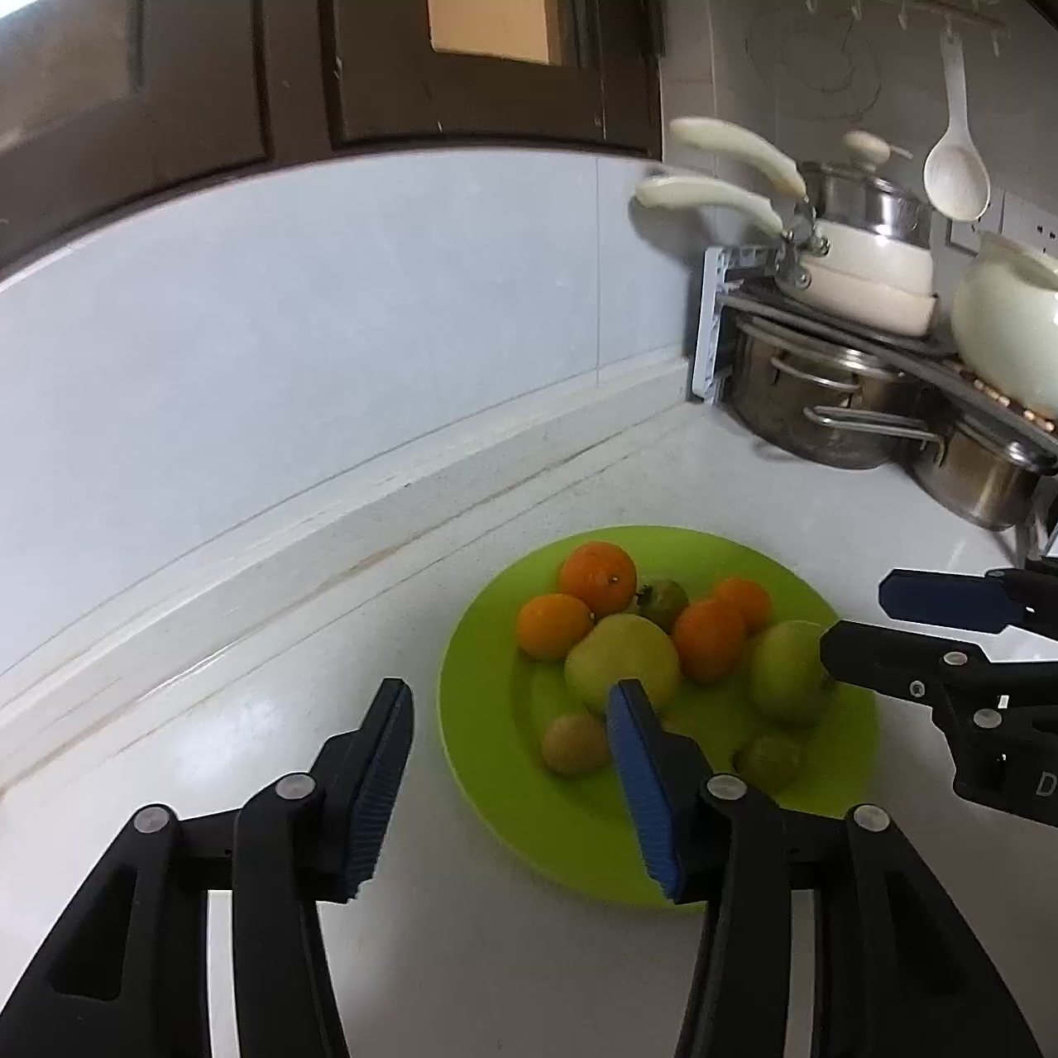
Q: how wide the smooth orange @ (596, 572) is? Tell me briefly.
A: In reality, the smooth orange @ (596, 572) is 4.0 centimeters wide.
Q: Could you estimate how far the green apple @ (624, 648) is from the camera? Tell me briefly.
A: The green apple @ (624, 648) has a depth from the camera of 21.0 centimeters.
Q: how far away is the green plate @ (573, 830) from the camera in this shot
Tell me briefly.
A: The distance between the lens and the green plate @ (573, 830) is 18.3 centimeters.
